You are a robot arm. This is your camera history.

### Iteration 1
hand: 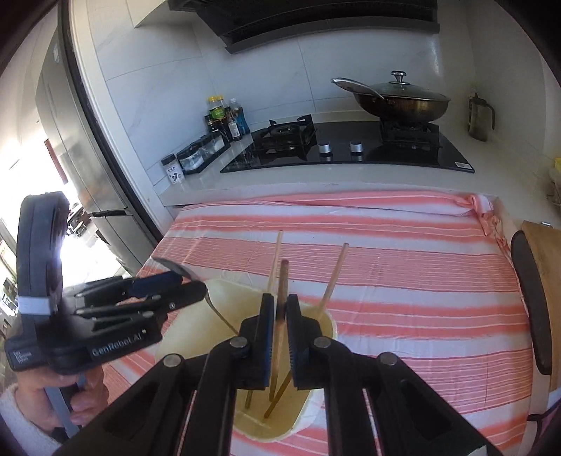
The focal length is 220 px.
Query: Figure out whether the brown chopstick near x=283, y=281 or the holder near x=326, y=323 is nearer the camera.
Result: brown chopstick
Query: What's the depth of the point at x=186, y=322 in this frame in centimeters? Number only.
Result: 20.7

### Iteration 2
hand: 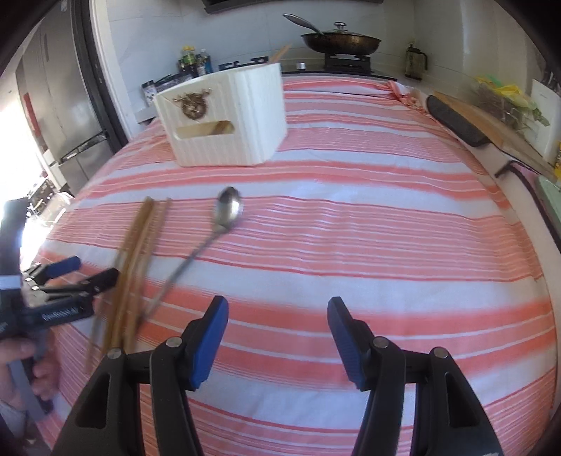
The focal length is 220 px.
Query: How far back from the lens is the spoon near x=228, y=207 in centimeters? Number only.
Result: 18.6
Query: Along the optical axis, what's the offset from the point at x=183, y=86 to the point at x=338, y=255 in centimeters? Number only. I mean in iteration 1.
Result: -32.3
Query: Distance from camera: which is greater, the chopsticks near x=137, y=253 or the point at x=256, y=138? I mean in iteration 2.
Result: point at x=256, y=138
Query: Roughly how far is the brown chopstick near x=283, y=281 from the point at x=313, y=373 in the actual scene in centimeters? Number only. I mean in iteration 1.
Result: 7.1
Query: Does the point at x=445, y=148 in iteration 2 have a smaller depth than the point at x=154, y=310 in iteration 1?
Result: No
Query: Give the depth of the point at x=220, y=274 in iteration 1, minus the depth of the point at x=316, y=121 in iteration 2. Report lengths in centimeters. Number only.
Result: 6.7
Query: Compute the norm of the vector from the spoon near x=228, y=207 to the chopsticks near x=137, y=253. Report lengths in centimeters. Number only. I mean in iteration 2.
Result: 10.9
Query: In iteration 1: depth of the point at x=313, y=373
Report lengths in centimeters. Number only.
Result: 6.9
